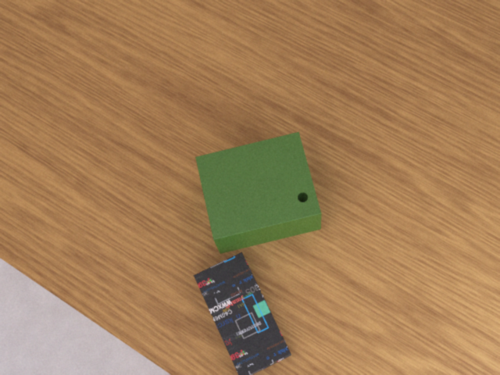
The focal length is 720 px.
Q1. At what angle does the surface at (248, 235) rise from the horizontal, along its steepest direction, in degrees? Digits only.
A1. 90

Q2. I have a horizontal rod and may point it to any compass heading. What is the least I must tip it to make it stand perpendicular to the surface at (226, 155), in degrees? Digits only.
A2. 90

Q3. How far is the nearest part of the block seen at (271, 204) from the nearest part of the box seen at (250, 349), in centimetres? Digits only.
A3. 1

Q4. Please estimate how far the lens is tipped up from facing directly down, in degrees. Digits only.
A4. 20

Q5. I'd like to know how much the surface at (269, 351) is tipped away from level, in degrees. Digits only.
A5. 0

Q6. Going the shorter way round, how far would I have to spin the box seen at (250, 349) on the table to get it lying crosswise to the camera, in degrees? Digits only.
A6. 65

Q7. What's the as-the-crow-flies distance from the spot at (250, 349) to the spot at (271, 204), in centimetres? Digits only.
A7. 18

